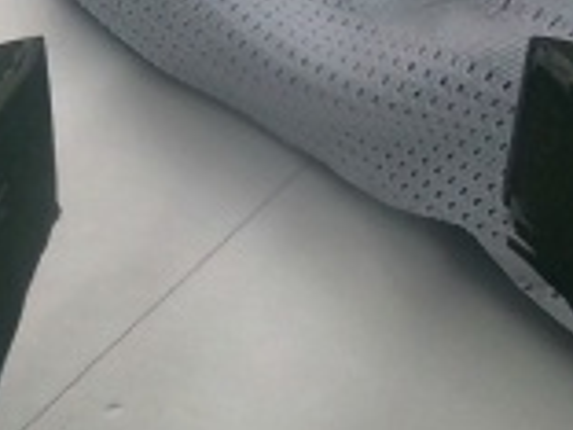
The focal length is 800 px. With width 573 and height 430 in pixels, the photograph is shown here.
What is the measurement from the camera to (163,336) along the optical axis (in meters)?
0.159

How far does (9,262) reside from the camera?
0.301ft

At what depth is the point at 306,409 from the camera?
165mm

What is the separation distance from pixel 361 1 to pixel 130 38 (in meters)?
0.053

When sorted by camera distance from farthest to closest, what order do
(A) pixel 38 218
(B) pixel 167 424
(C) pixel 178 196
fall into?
(C) pixel 178 196
(B) pixel 167 424
(A) pixel 38 218

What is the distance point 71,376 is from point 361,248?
7.3 centimetres

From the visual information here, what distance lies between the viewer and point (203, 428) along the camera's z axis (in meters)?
0.155

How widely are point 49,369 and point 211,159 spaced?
0.060 meters

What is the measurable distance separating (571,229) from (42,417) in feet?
0.319

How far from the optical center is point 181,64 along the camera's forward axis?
17.8cm

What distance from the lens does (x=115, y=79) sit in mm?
180

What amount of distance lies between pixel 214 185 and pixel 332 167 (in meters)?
0.027

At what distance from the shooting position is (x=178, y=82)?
0.186 meters

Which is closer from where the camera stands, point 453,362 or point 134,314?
point 134,314

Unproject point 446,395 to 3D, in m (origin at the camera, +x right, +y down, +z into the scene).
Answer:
(0.035, 0.039, 0.180)

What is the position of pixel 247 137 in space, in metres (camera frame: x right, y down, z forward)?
(-0.009, -0.018, 0.188)

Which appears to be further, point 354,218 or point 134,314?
point 354,218

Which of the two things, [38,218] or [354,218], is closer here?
[38,218]

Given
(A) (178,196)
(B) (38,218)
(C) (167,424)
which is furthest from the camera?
(A) (178,196)

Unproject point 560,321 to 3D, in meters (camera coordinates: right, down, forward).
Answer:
(0.066, 0.026, 0.201)

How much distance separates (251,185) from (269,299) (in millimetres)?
27

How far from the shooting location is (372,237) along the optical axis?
7.49 inches

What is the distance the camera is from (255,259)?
175 millimetres
